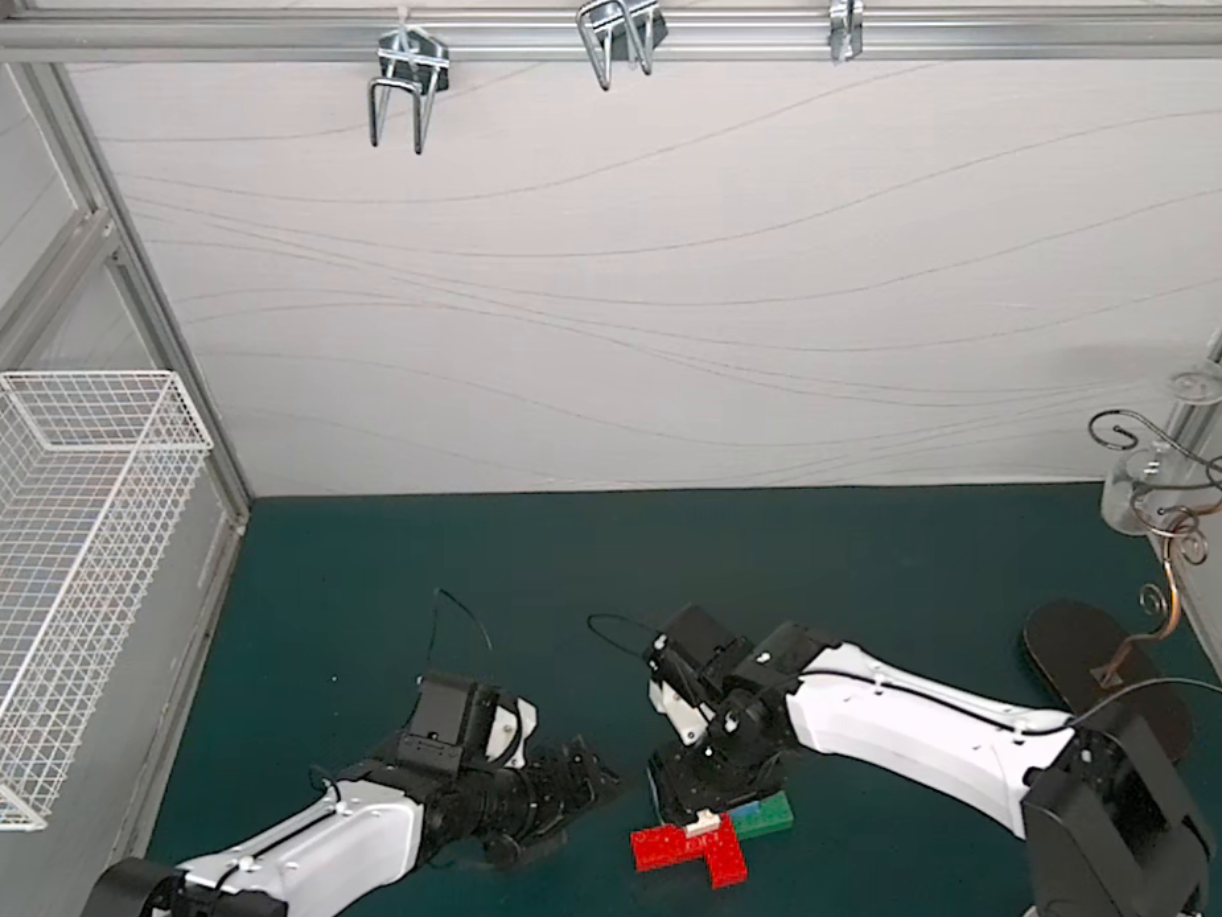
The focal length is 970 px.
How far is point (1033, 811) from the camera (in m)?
0.504
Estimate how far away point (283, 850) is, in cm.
53.6
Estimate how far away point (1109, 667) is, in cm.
103.4
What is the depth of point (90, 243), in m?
0.905
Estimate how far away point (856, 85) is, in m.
0.882
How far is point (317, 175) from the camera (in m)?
0.939
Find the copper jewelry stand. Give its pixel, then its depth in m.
(1118, 685), 1.041 m
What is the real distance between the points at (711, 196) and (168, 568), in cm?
60.8
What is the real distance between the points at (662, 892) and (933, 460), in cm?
66.6
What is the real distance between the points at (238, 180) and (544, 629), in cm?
54.3
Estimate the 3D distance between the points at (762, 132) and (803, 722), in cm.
58.3
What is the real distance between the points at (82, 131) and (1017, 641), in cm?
106.9
